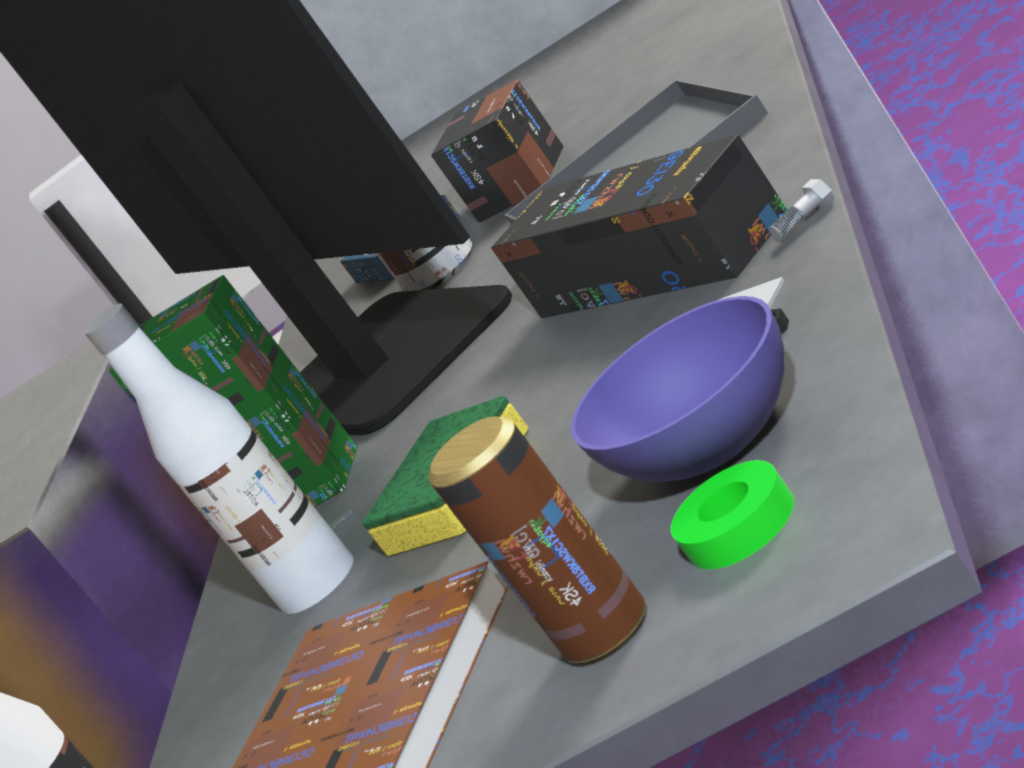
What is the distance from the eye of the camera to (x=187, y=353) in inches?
59.30

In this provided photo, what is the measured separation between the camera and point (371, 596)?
1.368 m

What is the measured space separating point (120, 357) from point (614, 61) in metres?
0.818

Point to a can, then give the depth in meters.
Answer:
[537, 539], 1.093 meters

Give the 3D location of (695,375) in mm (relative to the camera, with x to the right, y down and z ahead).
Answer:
(111, -5, 1293)

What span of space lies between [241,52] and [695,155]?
32.5 cm

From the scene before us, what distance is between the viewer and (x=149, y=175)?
1.778m

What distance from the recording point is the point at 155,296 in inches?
124.73

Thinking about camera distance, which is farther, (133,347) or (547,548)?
(133,347)

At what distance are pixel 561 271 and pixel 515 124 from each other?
0.341 m

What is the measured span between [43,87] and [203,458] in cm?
56.3

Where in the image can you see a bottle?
(226, 470)

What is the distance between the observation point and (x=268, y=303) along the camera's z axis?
5009 millimetres

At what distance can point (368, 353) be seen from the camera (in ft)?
5.526

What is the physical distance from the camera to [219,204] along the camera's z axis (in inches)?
64.72

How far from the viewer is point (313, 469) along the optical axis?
1.541m

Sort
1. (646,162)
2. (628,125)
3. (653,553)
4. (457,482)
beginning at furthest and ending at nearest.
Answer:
(628,125) → (646,162) → (653,553) → (457,482)

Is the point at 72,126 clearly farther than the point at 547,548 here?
Yes

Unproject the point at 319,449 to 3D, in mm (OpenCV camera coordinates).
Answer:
(-139, 47, 1544)
